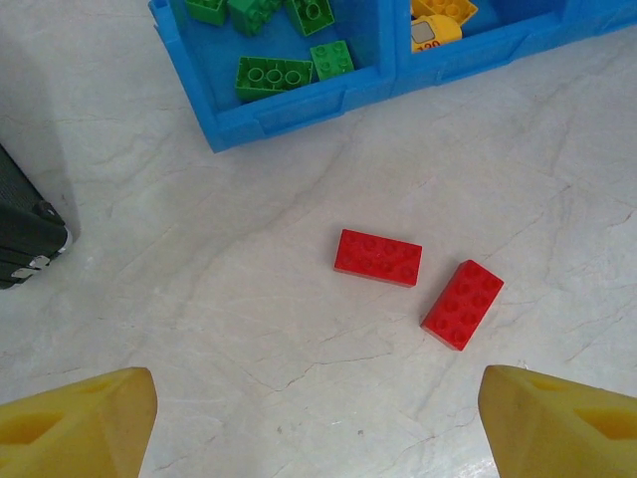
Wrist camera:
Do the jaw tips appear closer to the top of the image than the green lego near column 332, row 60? No.
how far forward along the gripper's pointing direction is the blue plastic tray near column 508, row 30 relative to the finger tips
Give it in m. 0.278m more.
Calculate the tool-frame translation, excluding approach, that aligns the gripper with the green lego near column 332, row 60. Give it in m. Go 0.017m right and 0.065m up.
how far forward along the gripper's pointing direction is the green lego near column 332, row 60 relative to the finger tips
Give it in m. 0.304m more.
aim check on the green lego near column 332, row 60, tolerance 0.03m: No.
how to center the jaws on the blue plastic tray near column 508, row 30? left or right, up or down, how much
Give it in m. 0.154m right and 0.087m up.
